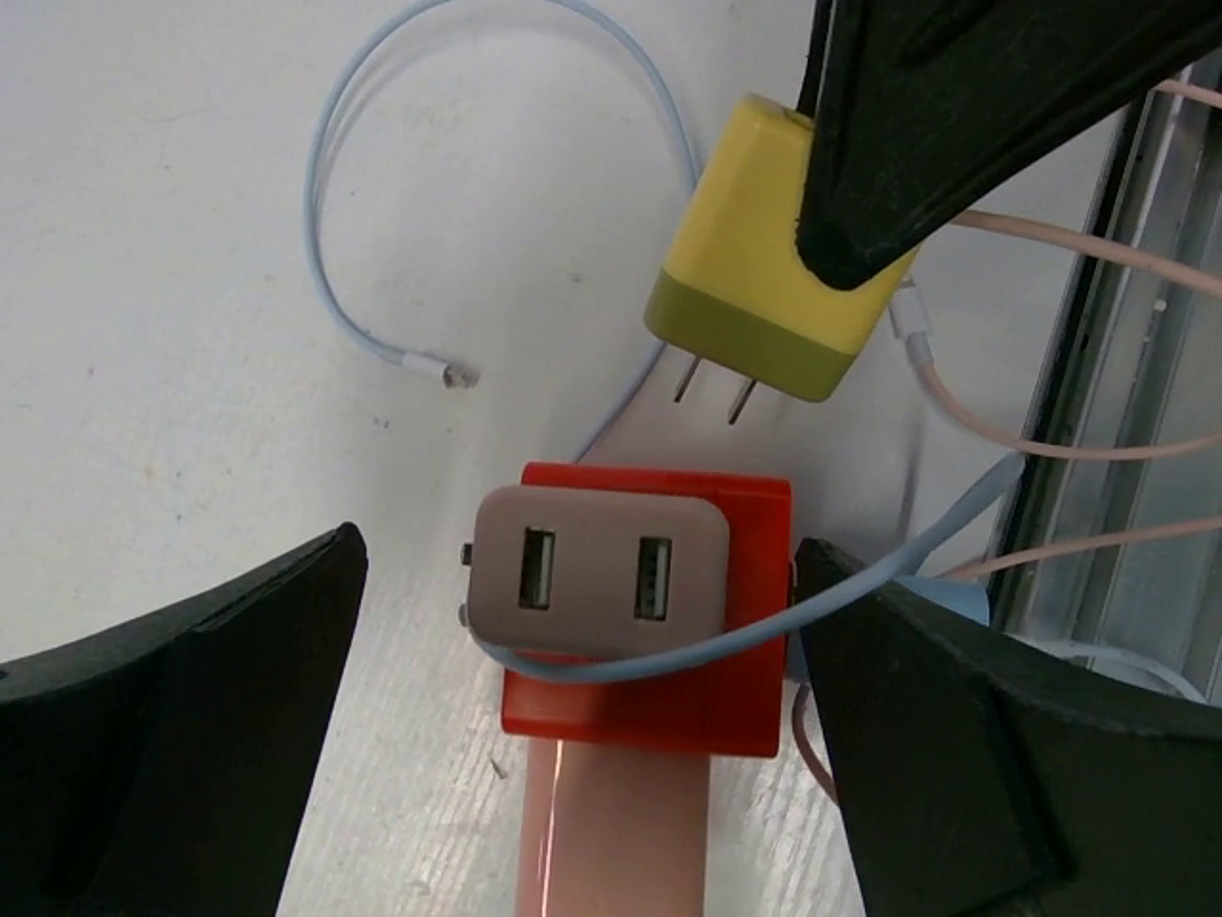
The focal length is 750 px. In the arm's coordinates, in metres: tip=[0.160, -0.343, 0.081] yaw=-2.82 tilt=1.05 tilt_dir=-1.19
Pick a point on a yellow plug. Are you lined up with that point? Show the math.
Yellow plug: pixel (736, 300)
Spot straight below the gripper: (578, 552)
Error right in the picture: about 0.031 m
Error up in the picture: about 0.046 m
Picture right, in the arm's axes = (cos(yaw), sin(yaw)) = (cos(-2.82), sin(-2.82)) = (-0.949, -0.316)
Picture up, in the arm's axes = (-sin(yaw), cos(yaw)) = (0.316, -0.949)
Move = error right * picture right + error up * picture up = 0.031 * (-0.949, -0.316) + 0.046 * (0.316, -0.949) = (-0.015, -0.053) m
Target = tip + move = (0.160, -0.343) + (-0.015, -0.053) = (0.145, -0.396) m
Distance to move = sqrt((-0.015)^2 + (-0.053)^2) = 0.055 m
Lined up (within 0.02 m)? 0.055 >= 0.02, so no
